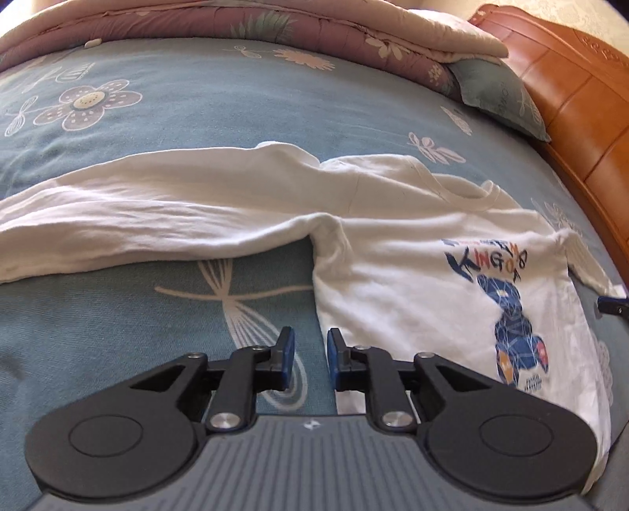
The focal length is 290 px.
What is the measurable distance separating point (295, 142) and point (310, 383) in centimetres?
25.9

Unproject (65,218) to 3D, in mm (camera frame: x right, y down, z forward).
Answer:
(-172, -33, 149)

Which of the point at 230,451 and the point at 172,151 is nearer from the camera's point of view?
the point at 230,451

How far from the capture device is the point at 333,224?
20.8 centimetres

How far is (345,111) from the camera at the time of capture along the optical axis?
412mm

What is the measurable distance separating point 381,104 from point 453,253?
0.367 metres

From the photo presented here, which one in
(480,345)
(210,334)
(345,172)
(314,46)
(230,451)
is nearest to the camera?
(230,451)

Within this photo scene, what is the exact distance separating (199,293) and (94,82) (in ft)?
1.465

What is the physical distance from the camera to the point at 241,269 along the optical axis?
194 millimetres

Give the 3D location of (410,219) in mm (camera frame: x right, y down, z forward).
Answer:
(97, -45, 276)

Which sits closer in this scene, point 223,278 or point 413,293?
point 223,278

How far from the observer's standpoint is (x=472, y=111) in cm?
74.0

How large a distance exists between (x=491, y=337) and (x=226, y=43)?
77.5 centimetres

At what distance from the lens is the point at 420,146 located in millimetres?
413

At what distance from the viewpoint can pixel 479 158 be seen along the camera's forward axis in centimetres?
47.4

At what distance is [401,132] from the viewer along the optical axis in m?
0.422

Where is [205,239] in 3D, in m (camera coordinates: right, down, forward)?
(-0.069, -0.017, 0.182)

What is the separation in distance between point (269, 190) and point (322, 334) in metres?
0.120

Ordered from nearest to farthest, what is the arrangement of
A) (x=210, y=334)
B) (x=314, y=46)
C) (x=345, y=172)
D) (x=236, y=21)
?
(x=210, y=334)
(x=345, y=172)
(x=236, y=21)
(x=314, y=46)

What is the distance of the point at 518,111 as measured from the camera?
68.2 centimetres

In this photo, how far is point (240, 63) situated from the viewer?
1.448 feet

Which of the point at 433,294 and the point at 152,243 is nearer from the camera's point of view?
the point at 152,243

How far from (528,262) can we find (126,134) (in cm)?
49.7
